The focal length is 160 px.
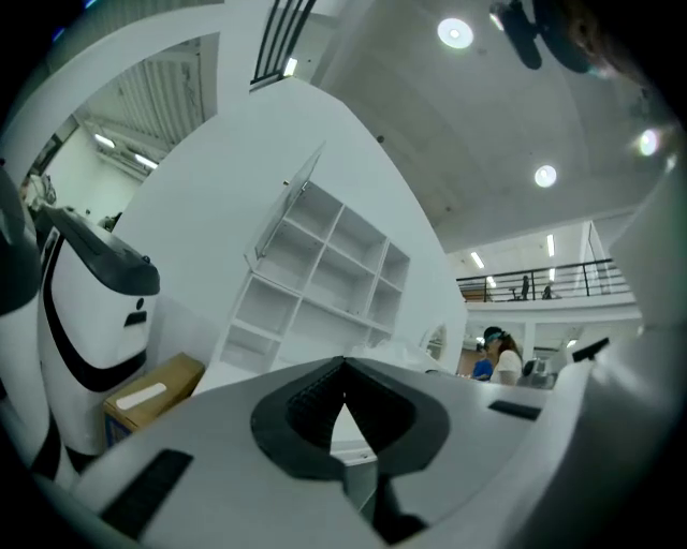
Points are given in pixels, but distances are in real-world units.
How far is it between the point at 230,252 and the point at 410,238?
1.654 metres

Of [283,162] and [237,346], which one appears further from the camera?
[283,162]

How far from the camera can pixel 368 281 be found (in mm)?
1087

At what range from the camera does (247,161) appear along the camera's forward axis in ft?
3.036

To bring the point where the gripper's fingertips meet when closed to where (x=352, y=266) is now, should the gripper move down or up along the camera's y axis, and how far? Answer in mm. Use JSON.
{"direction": "up", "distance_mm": 114}

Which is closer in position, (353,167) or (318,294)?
(318,294)

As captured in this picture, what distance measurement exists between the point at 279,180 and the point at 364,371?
4.248ft

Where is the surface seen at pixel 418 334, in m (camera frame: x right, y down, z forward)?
(0.789, 0.618, 1.567)

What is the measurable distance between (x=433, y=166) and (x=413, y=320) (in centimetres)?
383.8

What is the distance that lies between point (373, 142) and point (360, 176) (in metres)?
0.753

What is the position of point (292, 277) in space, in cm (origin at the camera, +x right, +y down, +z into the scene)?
(-33.2, 1.0, 103.0)

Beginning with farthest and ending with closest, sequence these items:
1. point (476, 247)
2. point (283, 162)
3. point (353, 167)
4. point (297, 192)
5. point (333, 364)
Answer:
point (476, 247) > point (353, 167) > point (283, 162) > point (297, 192) > point (333, 364)

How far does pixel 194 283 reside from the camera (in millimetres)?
728

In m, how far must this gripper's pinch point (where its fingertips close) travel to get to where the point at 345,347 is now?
1.156

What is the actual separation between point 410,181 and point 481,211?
221.1 centimetres

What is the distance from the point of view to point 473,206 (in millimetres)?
3553

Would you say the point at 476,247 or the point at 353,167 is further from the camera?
the point at 476,247

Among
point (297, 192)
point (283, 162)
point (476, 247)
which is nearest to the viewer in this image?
point (297, 192)

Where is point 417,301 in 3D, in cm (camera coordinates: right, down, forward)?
(77.4, 27.6, 160.4)

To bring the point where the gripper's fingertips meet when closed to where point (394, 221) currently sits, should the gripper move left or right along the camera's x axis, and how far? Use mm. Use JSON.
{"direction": "right", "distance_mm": 517}

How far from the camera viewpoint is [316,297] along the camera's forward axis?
109.0 centimetres

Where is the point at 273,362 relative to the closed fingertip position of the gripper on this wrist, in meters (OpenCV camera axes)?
(-0.363, 0.391, 0.616)

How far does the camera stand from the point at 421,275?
5.538ft

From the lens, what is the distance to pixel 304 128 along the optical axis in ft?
3.907

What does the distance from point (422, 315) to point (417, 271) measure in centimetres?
48.3

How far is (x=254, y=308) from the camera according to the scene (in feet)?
2.937

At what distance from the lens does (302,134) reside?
1.170 metres
